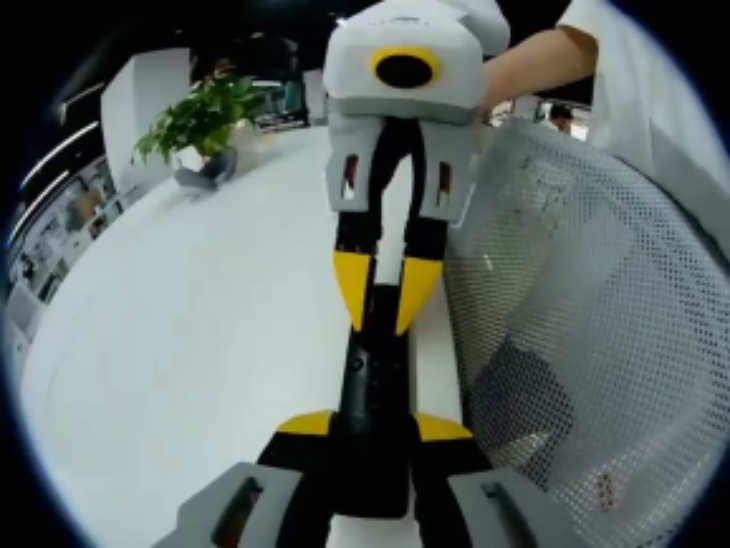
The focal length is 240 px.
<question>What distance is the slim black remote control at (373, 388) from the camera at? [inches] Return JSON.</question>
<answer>{"answer_in": 4.9}</answer>
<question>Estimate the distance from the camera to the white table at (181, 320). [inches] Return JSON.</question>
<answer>{"answer_in": 6.8}</answer>
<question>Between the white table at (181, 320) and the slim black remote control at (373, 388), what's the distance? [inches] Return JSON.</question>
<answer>{"answer_in": 7.5}</answer>
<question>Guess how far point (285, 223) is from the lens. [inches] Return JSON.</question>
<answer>{"answer_in": 11.2}</answer>
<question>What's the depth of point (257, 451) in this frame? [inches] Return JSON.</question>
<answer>{"answer_in": 4.2}</answer>
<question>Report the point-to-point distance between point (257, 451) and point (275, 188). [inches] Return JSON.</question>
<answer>{"answer_in": 16.2}</answer>
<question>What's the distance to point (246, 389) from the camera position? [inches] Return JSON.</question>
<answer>{"answer_in": 5.3}</answer>
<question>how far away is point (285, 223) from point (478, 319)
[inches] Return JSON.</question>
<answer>{"answer_in": 9.8}</answer>
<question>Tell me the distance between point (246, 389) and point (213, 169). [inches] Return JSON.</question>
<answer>{"answer_in": 23.2}</answer>
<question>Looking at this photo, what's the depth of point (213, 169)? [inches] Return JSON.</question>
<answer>{"answer_in": 17.5}</answer>
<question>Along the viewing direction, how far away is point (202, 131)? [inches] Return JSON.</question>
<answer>{"answer_in": 14.4}</answer>
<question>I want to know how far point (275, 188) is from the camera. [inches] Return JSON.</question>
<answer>{"answer_in": 15.0}</answer>
